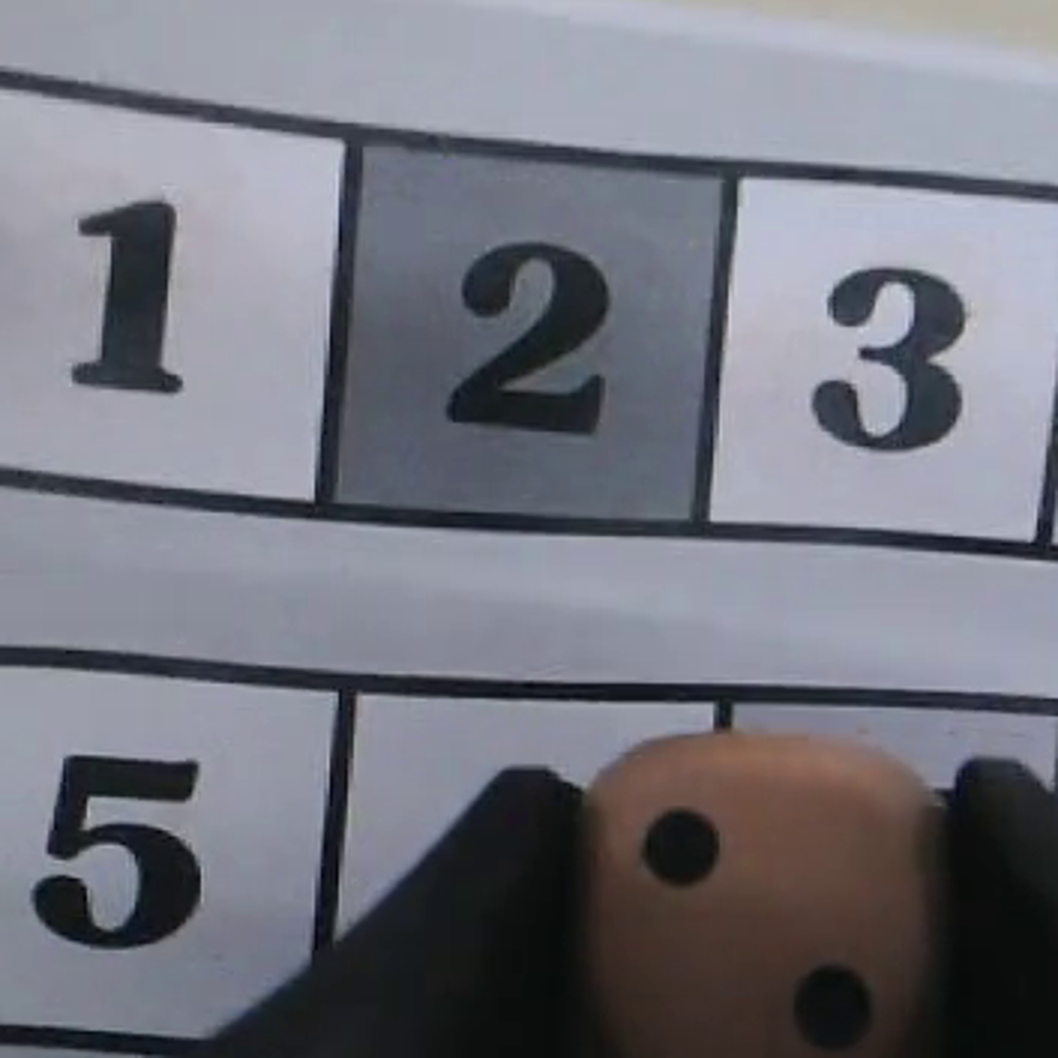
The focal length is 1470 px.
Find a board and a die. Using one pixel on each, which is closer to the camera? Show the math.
Board: pixel (331, 388), depth ~ 17.8 cm
Die: pixel (762, 873), depth ~ 10.9 cm
Depths: 10.9 < 17.8
Answer: die
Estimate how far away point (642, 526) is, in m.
0.185
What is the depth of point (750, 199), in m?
0.185
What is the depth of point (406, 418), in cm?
18.0
